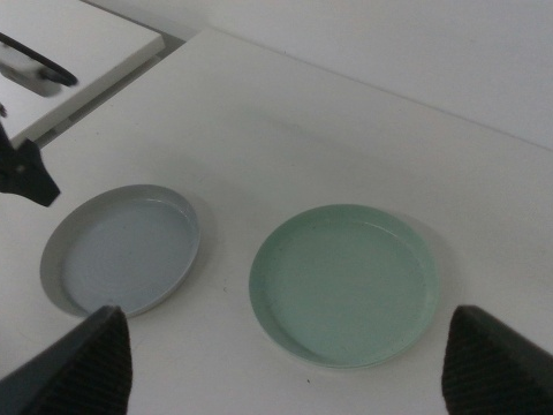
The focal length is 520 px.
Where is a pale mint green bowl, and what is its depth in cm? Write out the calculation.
Position in the image: (345, 283)
Edges: (249, 286), (438, 286)
Apparent size = 438 − 249 = 189 px
Actual size ≈ 18.4 cm
Depth = focal length × actual size ÷ apparent size = 520 × 18.4 ÷ 189 = 50.6 cm
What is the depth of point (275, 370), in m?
0.487
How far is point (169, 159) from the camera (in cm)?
68.9
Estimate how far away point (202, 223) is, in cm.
61.2
